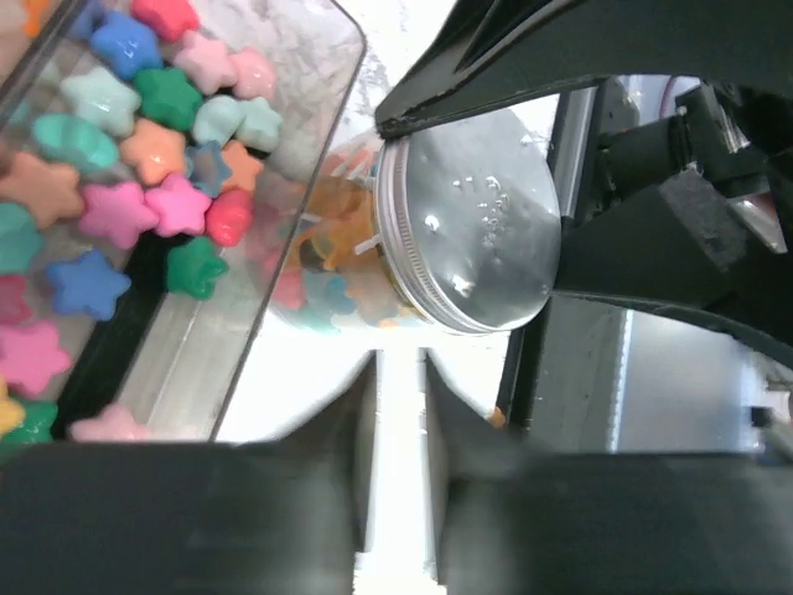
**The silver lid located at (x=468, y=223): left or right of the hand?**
Right.

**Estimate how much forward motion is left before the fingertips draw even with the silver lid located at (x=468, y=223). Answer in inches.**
Approx. 1.5 inches.

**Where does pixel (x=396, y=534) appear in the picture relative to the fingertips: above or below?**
Below.

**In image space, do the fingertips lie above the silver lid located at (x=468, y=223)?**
No.

